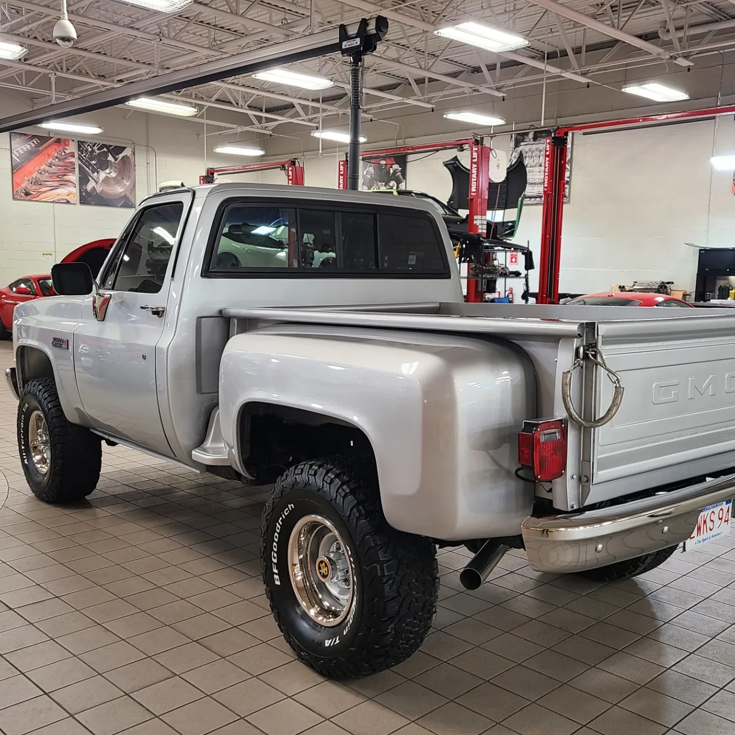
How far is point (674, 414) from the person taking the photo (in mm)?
2734

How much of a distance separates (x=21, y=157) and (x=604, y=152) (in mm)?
14375

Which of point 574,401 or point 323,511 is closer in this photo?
point 574,401

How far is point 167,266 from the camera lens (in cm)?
395

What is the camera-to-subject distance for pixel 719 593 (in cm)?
390

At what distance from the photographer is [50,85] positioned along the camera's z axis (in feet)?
66.2

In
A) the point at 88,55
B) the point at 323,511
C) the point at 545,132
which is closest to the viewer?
the point at 323,511

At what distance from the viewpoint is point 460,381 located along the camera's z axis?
7.96 ft

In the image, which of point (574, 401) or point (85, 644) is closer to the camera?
point (574, 401)

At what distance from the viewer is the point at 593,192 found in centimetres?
1705

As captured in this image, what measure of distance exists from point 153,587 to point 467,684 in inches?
66.8

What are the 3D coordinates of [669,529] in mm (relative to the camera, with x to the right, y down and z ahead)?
(983, 529, 2548)

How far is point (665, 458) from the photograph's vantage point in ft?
8.95

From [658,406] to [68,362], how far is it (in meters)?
3.46

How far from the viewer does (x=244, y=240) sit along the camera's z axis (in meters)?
3.95

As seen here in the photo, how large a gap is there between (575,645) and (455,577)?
87 cm

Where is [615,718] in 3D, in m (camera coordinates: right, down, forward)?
(0.87, 1.24, 2.75)

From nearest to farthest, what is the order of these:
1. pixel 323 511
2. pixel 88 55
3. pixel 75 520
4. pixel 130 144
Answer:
pixel 323 511 → pixel 75 520 → pixel 88 55 → pixel 130 144

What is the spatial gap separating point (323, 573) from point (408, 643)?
48cm

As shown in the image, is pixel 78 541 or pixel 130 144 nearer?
pixel 78 541

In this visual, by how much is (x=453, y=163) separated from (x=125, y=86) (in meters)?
8.61

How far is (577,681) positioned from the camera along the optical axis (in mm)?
3019

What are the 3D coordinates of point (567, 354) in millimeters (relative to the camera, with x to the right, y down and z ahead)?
(609, -40, 2390)
